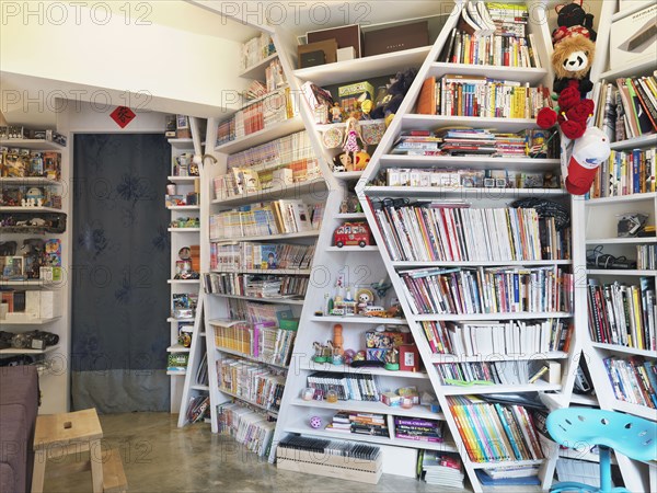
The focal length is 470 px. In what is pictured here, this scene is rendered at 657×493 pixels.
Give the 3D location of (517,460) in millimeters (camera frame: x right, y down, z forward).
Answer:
(1002, 1135, 2506)

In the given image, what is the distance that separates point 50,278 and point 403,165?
9.74ft

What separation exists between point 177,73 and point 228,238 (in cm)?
118

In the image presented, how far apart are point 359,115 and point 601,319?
1.75 meters

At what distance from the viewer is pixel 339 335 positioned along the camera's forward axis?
291 centimetres

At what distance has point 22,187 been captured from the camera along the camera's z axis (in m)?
3.88

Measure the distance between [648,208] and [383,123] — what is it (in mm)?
1445

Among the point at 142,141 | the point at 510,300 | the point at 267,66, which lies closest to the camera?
the point at 510,300

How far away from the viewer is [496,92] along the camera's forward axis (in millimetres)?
2625

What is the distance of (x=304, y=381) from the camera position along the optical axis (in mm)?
2924

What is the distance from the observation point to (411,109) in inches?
106

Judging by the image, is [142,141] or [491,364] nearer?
[491,364]

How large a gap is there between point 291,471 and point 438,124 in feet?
7.16

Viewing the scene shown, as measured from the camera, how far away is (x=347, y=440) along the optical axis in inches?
110

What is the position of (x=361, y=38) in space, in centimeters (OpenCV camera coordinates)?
(21, -130, 296)

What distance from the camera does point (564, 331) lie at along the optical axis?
259cm

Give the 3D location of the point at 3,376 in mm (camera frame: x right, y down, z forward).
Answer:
(-1771, 708, 2578)

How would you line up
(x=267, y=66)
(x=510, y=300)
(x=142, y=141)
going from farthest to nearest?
1. (x=142, y=141)
2. (x=267, y=66)
3. (x=510, y=300)

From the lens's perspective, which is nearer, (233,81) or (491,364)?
(491,364)

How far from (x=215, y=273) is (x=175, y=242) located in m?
0.64

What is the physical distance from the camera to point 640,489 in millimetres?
2271

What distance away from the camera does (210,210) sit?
368 centimetres

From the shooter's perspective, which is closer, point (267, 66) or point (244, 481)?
point (244, 481)
